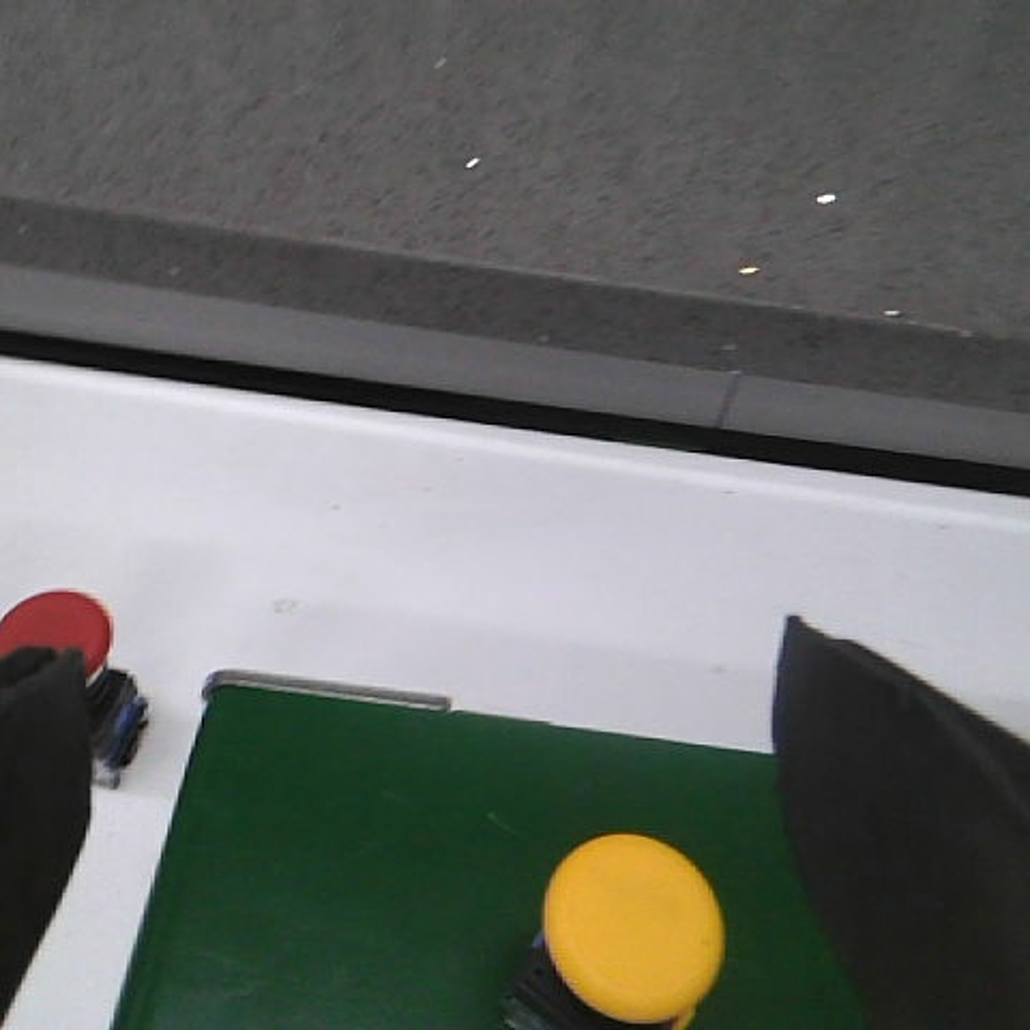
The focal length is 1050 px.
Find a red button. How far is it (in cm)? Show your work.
Pixel: (59, 621)
Endpoints: (0, 620), (110, 637)
Size in the image = sqrt((110 - 0)^2 + (637 - 620)^2) = 111 px
Actual size: about 3.8 cm
Distance from the camera = focal length * actual size / size in the image = 1050 * 3.8 / 111 = 35.9 cm
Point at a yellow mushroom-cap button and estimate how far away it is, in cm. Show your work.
Pixel: (631, 913)
Endpoints: (543, 929), (722, 929)
Size in the image = 722 - 543 = 179 px
Actual size: about 3.8 cm
Distance from the camera = focal length * actual size / size in the image = 1050 * 3.8 / 179 = 22.3 cm
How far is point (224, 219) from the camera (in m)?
0.450
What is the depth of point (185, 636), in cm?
42.8
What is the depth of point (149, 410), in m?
0.508
